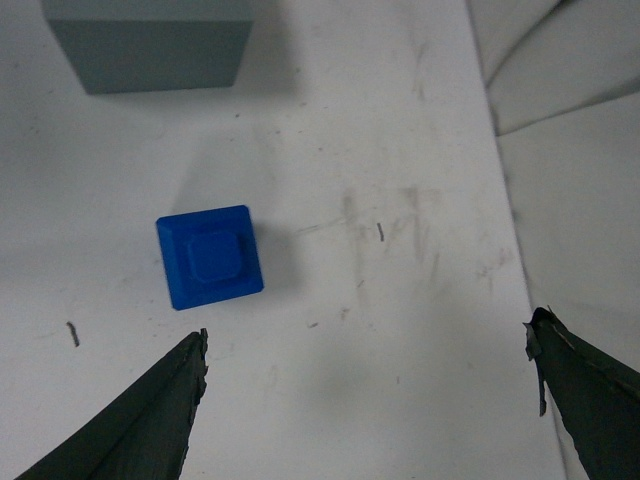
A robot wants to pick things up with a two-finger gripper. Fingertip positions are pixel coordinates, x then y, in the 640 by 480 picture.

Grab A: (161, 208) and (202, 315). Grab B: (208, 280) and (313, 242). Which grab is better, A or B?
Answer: A

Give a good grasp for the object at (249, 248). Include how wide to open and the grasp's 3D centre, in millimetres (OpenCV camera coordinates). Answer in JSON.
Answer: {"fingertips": [[140, 269], [267, 245]], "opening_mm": 68, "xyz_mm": [-62, 7, 217]}

